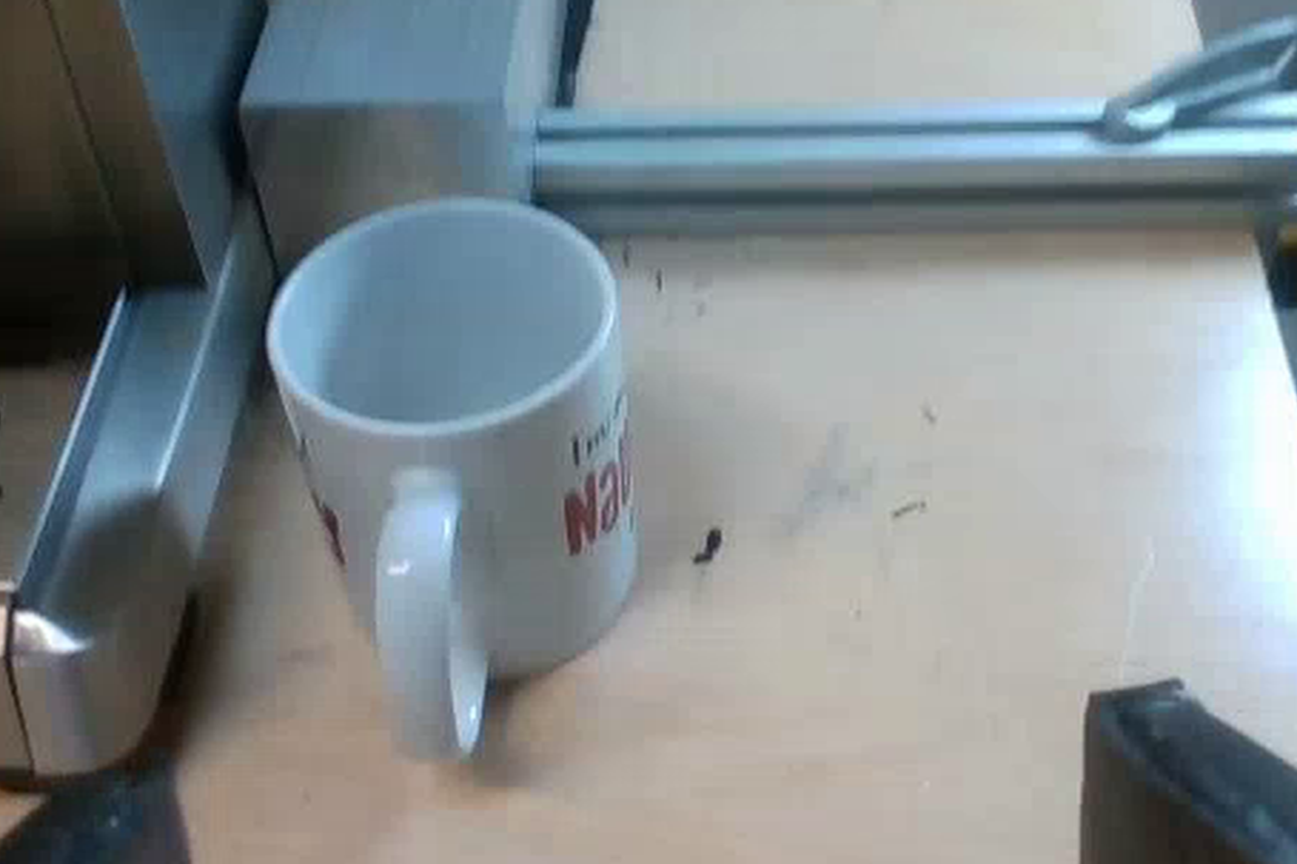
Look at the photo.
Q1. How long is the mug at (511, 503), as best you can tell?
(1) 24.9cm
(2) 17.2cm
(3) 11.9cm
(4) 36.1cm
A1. 3

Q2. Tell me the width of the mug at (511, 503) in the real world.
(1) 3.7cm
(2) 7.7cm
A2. 2

